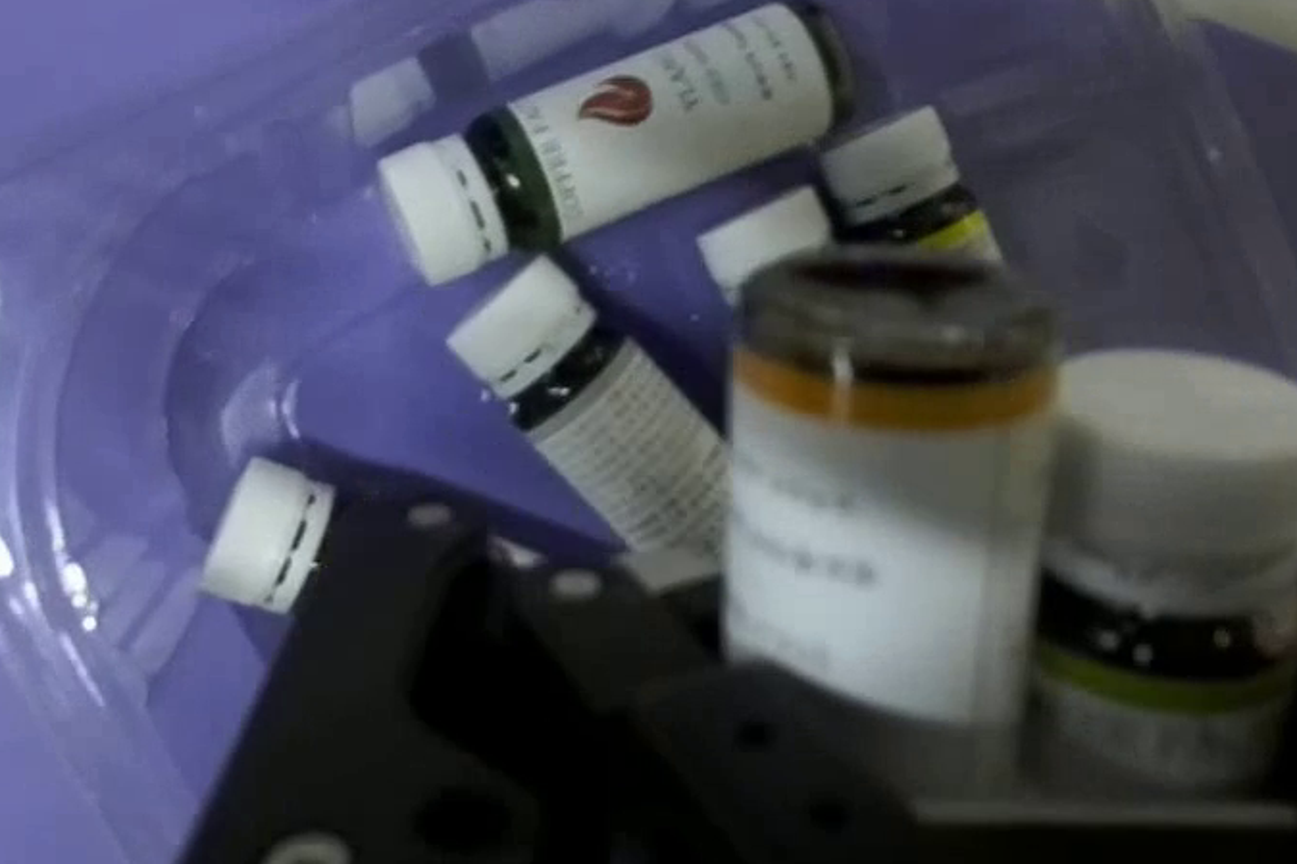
open gripper how much for the lid at (435,189)? (Unit: centimeters)
around 1.6 cm
What is the direct line distance between the lid at (435,189) and the orange-banded bottle at (897,339)? (Unit: centimeters)
around 12.8 cm
What's the camera's distance to the orange-banded bottle at (897,339)? (Unit: centimeters)
around 10.5 cm
For this image, determine the depth of the lid at (435,189). (Unit: centimeters)
around 21.8 cm
